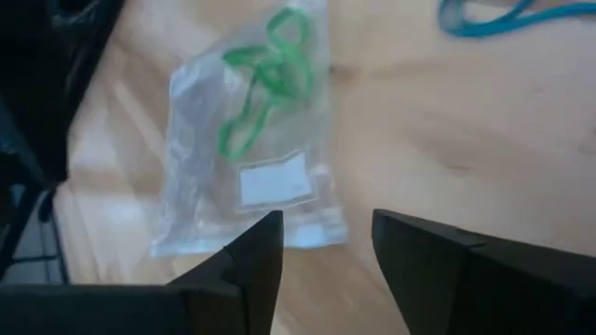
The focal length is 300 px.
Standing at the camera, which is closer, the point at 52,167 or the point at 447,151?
the point at 447,151

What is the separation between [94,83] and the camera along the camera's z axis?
0.41 m

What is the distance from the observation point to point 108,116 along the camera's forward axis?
1.172ft

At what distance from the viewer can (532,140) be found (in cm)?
10.7

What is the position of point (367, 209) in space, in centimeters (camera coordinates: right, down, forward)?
(3.1, 1.9, 13.9)

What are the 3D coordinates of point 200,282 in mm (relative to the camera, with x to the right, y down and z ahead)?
(-19, 22, 59)

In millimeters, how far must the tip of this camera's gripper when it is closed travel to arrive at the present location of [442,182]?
51

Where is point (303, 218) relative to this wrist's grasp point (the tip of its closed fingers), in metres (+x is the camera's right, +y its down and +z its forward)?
(-0.008, 0.008, 0.051)

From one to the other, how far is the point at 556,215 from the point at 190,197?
209 mm

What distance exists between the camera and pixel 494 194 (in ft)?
0.36

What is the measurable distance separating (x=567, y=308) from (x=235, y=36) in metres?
0.24

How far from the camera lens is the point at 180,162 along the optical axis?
244 millimetres

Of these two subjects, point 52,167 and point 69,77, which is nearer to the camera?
point 52,167

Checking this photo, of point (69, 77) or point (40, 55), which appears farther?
point (69, 77)

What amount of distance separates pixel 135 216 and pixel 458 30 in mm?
277

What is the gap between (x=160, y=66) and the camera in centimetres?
29.9

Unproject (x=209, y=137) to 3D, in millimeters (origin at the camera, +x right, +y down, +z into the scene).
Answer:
(-67, -24, 226)

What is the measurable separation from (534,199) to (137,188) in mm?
289

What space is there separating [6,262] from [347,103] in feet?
2.03

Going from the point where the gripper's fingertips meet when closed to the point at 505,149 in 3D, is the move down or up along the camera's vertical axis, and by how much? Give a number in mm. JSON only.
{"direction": "up", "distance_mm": 26}

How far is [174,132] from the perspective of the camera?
258 millimetres

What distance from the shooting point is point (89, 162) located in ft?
1.19

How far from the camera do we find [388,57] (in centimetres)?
14.9

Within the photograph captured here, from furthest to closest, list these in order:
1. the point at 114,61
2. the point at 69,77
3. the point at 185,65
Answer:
the point at 69,77 → the point at 114,61 → the point at 185,65

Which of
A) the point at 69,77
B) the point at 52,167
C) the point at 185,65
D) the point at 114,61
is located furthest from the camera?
the point at 69,77

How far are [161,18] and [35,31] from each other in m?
0.20

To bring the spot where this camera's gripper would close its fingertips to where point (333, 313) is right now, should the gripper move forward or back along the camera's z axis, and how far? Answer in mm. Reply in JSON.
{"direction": "forward", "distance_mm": 29}
